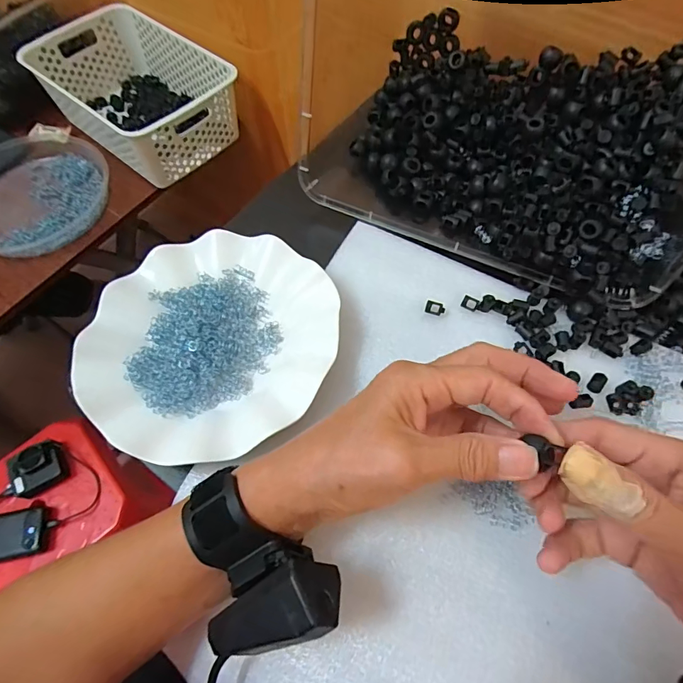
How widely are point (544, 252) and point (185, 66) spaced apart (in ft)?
2.35

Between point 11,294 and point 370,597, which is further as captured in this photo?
point 11,294

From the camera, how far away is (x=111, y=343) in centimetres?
31.6

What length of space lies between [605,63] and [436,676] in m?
0.45

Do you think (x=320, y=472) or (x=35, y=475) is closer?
(x=320, y=472)

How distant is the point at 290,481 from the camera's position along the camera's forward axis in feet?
0.68

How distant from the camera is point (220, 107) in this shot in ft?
2.21

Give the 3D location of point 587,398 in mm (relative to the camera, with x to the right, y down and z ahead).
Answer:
(171, 40, 298)

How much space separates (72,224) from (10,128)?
28.5cm

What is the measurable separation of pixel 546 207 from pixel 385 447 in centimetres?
24.3

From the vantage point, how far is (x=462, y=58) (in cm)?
37.3

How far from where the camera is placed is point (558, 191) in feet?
1.08

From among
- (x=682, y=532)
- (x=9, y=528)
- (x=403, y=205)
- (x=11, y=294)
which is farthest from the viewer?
(x=9, y=528)

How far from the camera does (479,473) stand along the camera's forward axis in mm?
198

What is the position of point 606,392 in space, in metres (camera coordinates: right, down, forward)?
(0.187, 0.036, 0.303)

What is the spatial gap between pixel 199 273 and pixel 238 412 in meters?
0.12

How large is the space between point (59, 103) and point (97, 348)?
613 millimetres

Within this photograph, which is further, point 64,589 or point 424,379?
point 64,589

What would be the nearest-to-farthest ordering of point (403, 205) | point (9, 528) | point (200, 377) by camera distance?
1. point (200, 377)
2. point (403, 205)
3. point (9, 528)

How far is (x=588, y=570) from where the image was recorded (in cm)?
25.5

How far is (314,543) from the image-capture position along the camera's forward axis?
10.02 inches

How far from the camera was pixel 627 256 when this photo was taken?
1.056ft

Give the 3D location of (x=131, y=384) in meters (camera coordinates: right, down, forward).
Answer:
(-0.147, 0.030, 0.301)
